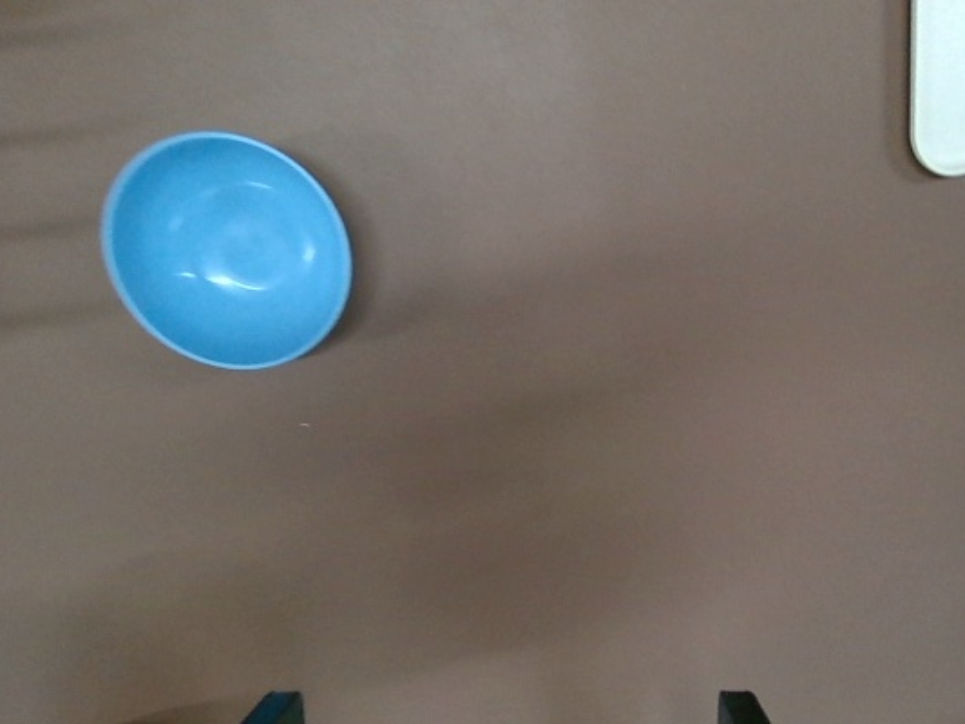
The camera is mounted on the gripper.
how far ahead of the gripper tips is the blue bowl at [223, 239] along its axis
A. 28.6 cm
B. 50.9 cm
-> A
In the wrist camera image, does the gripper need to move up or down to point straight at the blue bowl?
A. up
B. down
-> A
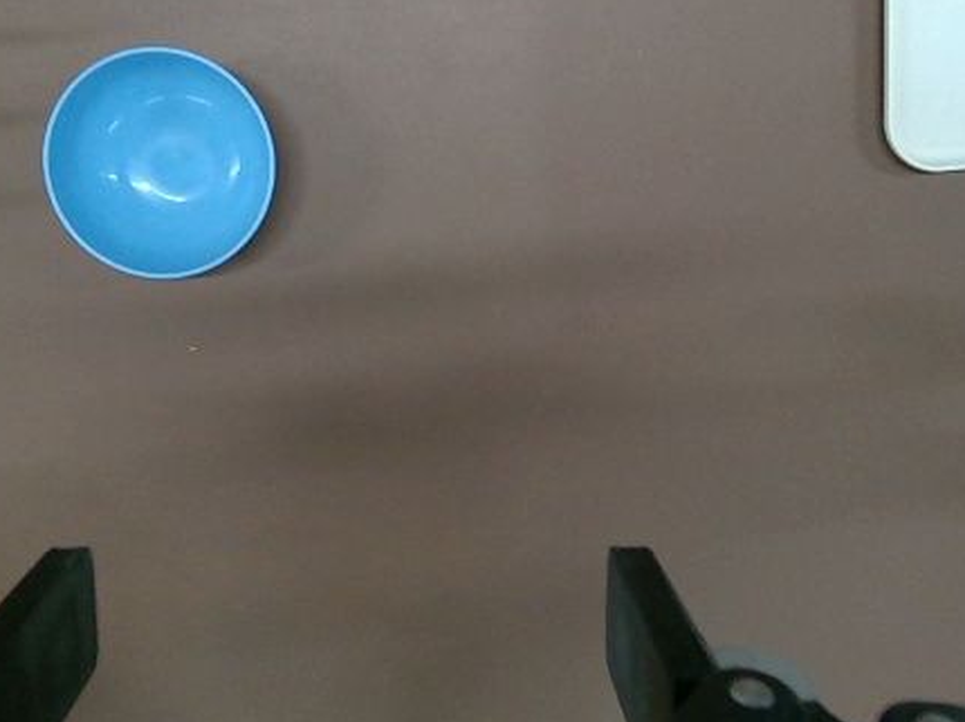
how far ahead of the gripper tips is the blue bowl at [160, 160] along its axis
A. 8.9 cm
B. 38.7 cm
C. 18.5 cm
D. 4.3 cm
-> B
In the wrist camera image, does the gripper need to move up or down to point straight at the blue bowl?
A. down
B. up
-> B
